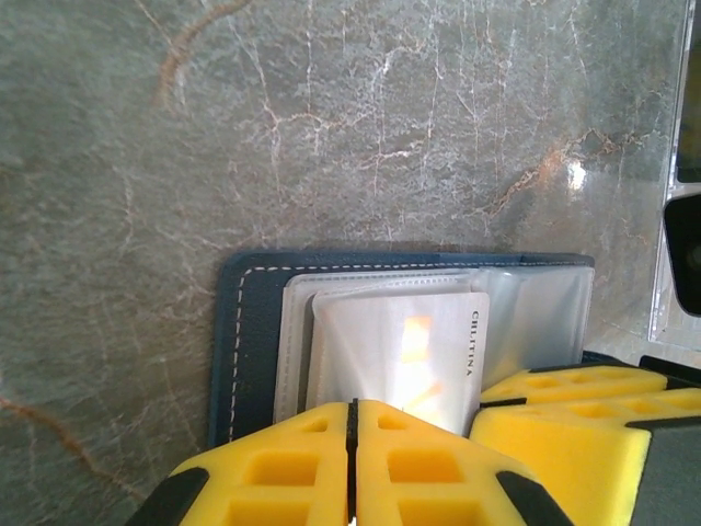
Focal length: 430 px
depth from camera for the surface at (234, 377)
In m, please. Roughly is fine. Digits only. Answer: 0.08
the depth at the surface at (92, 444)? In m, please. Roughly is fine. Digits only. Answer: 0.07
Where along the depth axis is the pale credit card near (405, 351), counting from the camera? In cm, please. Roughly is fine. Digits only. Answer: 10
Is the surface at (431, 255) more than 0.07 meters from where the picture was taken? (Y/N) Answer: Y
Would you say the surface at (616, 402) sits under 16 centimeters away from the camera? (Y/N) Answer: Y
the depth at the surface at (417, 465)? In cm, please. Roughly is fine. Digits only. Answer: 7
